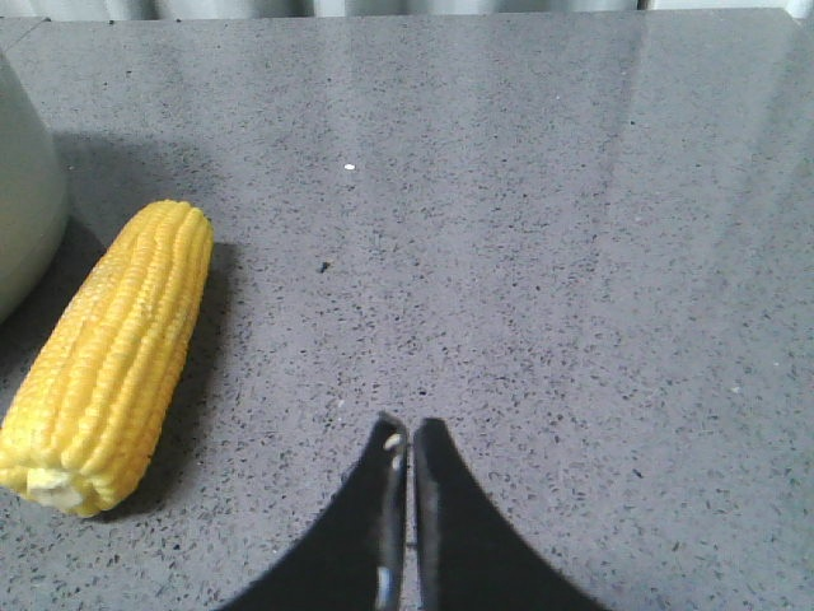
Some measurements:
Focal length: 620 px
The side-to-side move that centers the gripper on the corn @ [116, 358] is eleven centimetres left.
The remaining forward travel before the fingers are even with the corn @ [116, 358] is eleven centimetres.
